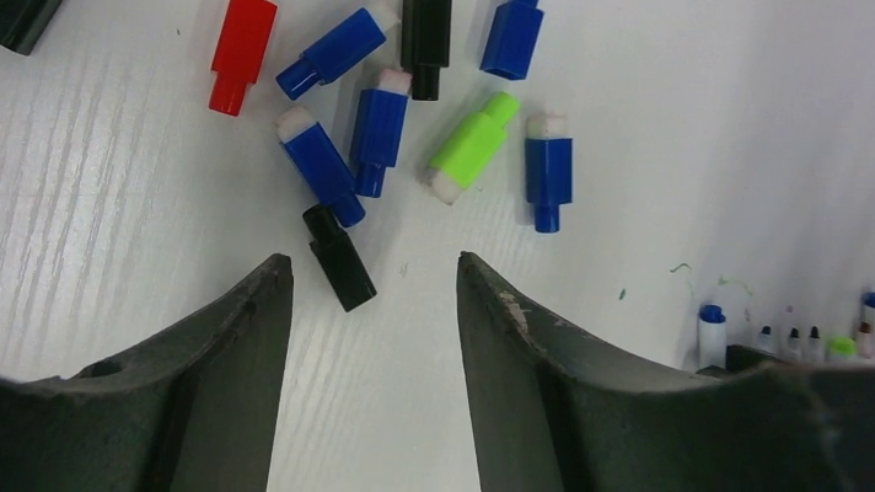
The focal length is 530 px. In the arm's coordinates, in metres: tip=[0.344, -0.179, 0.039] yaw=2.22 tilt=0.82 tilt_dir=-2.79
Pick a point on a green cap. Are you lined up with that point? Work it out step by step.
Green cap: at (468, 150)
Where the gripper would land if lowered vertically: (357, 252)
Offset right in the image ≈ 0.037 m
Offset up in the image ≈ 0.031 m
Image right, in the arm's axes = (cos(yaw), sin(yaw)) = (cos(2.22), sin(2.22)) = (-0.605, 0.797)
Image up, in the arm's axes = (-sin(yaw), cos(yaw)) = (-0.797, -0.605)
Move = offset right × image right + offset up × image up = 0.037 × (-0.605, 0.797) + 0.031 × (-0.797, -0.605) = (-0.047, 0.011) m
Goal = tip + move = (0.344, -0.179) + (-0.047, 0.011) = (0.297, -0.168) m
Length of the move = √((-0.047)² + 0.011²) = 0.048 m
Lined up (within 0.02 m)? 0.048 ≥ 0.02, so no
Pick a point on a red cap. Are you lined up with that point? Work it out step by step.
Red cap: at (251, 11)
Where the gripper would land if lowered vertically: (357, 252)
Offset right in the image ≈ -0.030 m
Offset up in the image ≈ 0.071 m
Image right, in the arm's axes = (cos(yaw), sin(yaw)) = (cos(2.22), sin(2.22)) = (-0.605, 0.797)
Image up, in the arm's axes = (-sin(yaw), cos(yaw)) = (-0.797, -0.605)
Move = offset right × image right + offset up × image up = -0.030 × (-0.605, 0.797) + 0.071 × (-0.797, -0.605) = (-0.038, -0.067) m
Goal = tip + move = (0.344, -0.179) + (-0.038, -0.067) = (0.306, -0.246) m
Length of the move = √((-0.038)² + (-0.067)²) = 0.077 m
Lined up (within 0.02 m)? 0.077 ≥ 0.02, so no
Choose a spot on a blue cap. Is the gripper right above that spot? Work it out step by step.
Blue cap: at (710, 314)
Where the gripper would land if lowered vertically: (357, 252)
Offset right in the image ≈ 0.159 m
Offset up in the image ≈ -0.040 m
Image right, in the arm's axes = (cos(yaw), sin(yaw)) = (cos(2.22), sin(2.22)) = (-0.605, 0.797)
Image up, in the arm's axes = (-sin(yaw), cos(yaw)) = (-0.797, -0.605)
Move = offset right × image right + offset up × image up = 0.159 × (-0.605, 0.797) + (-0.040) × (-0.797, -0.605) = (-0.064, 0.151) m
Goal = tip + move = (0.344, -0.179) + (-0.064, 0.151) = (0.280, -0.028) m
Length of the move = √((-0.064)² + 0.151²) = 0.164 m
Lined up (within 0.02 m)? 0.164 ≥ 0.02, so no
